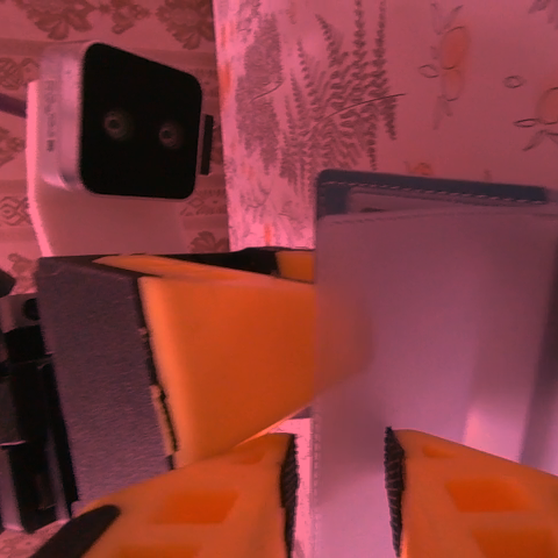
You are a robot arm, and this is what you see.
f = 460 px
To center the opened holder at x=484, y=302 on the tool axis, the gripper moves 3.1 cm right and 2.6 cm up.
